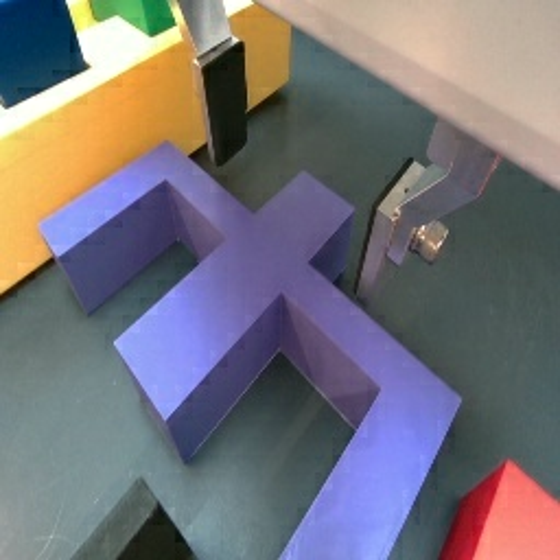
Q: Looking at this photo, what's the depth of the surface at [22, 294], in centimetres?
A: It's about 16.3 centimeters away.
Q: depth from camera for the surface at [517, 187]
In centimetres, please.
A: Depth: 20.6 centimeters.
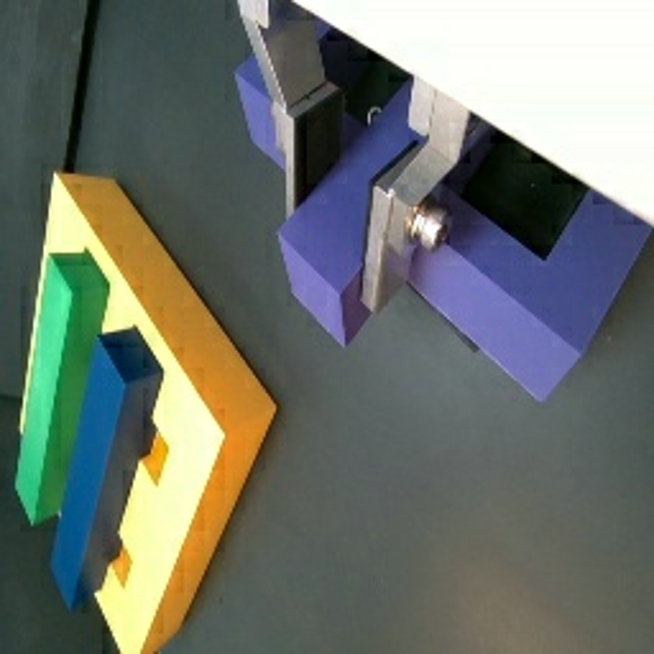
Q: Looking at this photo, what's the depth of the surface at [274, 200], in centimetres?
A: It's about 26.9 centimeters away.
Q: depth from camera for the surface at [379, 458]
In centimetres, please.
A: Depth: 24.4 centimeters.
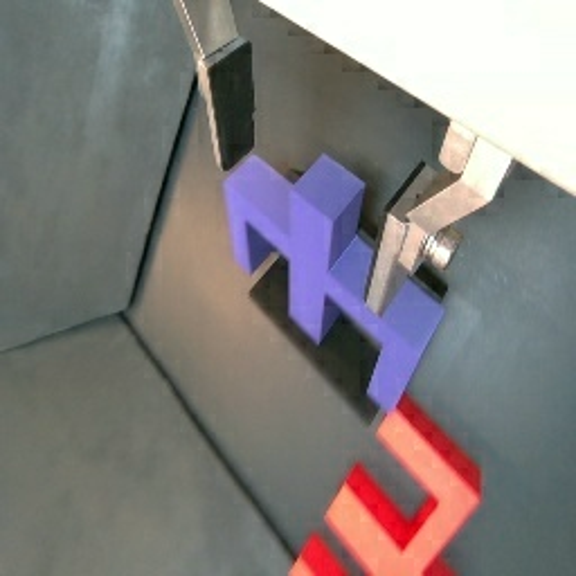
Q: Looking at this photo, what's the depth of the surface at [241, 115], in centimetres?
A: It's about 15.4 centimeters away.
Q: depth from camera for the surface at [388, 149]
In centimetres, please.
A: Depth: 25.7 centimeters.
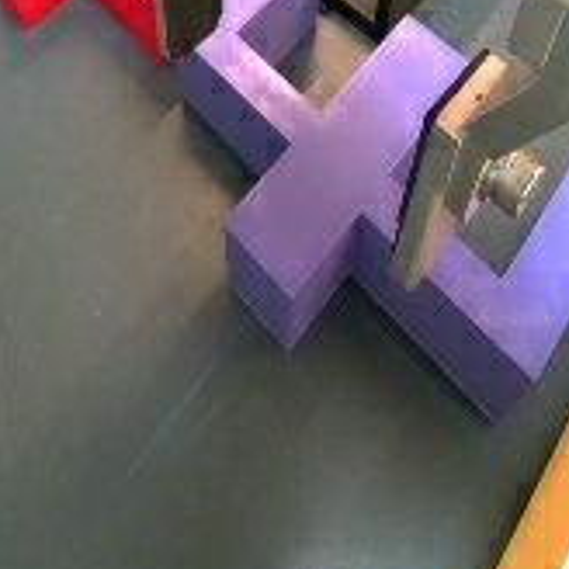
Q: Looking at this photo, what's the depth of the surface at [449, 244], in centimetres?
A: It's about 17.3 centimeters away.
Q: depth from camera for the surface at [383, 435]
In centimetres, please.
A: Depth: 18.2 centimeters.
